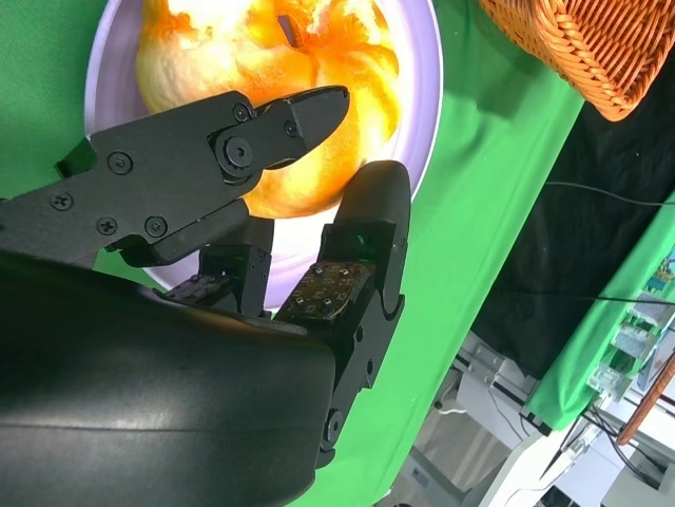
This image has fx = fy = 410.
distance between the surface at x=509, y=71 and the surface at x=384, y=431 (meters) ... 0.37
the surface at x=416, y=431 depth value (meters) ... 0.51
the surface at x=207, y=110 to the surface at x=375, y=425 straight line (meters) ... 0.40
